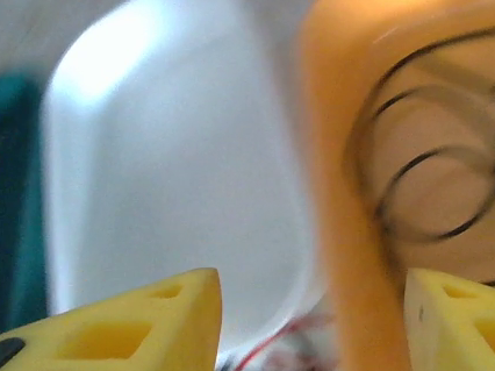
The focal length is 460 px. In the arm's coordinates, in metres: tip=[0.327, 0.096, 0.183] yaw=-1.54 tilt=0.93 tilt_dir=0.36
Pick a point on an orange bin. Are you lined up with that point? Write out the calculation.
Orange bin: at (489, 44)
Spot straight below the gripper: (444, 306)
Error right in the picture ≈ 0.046 m
Error up in the picture ≈ 0.146 m
Picture right, in the arm's axes = (cos(yaw), sin(yaw)) = (cos(-1.54), sin(-1.54)) = (0.031, -1.000)
Picture up, in the arm's axes = (-sin(yaw), cos(yaw)) = (1.000, 0.031)
Move = error right * picture right + error up * picture up = 0.046 * (0.031, -1.000) + 0.146 * (1.000, 0.031) = (0.147, -0.041) m
Target = tip + move = (0.327, 0.096) + (0.147, -0.041) = (0.474, 0.055) m
Distance to move = sqrt(0.147^2 + (-0.041)^2) = 0.153 m
Lined up (within 0.02 m)? 0.153 >= 0.02, so no
